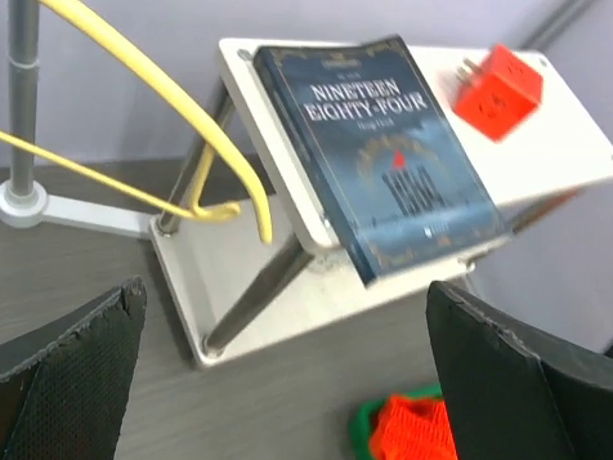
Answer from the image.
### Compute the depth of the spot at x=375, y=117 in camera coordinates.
41.6 cm.

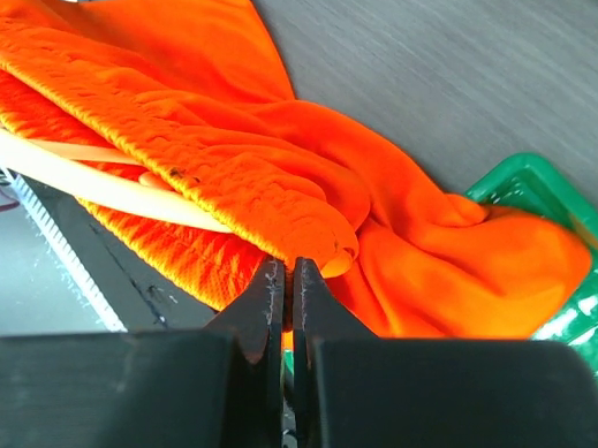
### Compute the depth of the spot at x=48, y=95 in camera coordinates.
21.7 cm.

